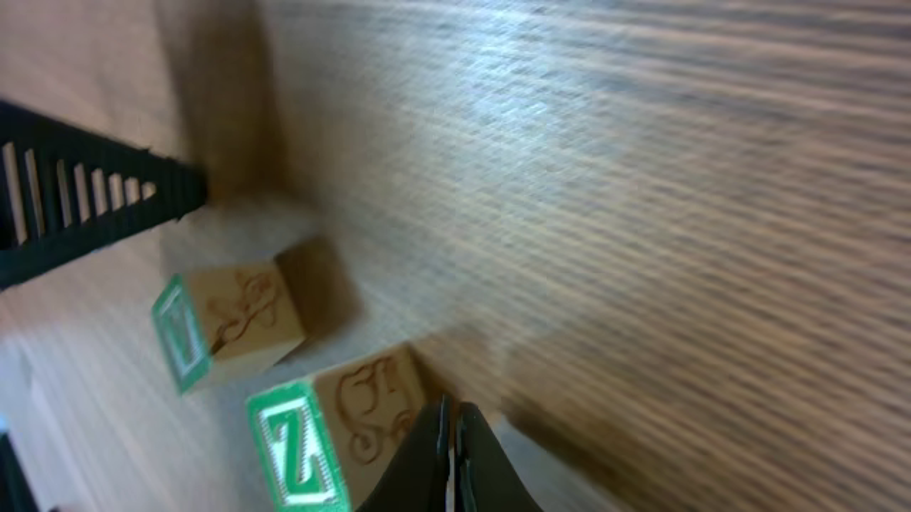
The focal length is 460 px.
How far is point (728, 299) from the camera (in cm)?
7.4
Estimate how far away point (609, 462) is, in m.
0.089
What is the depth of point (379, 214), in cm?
11.9
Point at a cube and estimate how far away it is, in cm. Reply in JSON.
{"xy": [229, 329], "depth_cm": 13.0}
